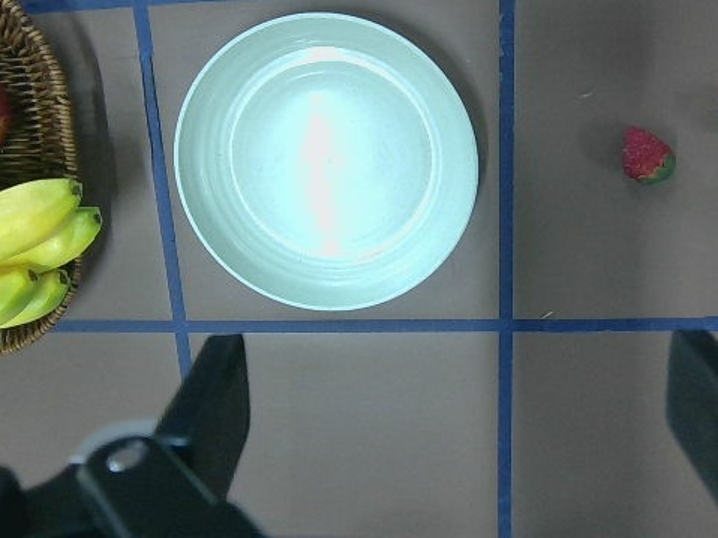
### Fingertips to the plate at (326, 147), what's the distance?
31.9 centimeters

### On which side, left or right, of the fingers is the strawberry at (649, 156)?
right

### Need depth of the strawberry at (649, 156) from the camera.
43.3 centimeters

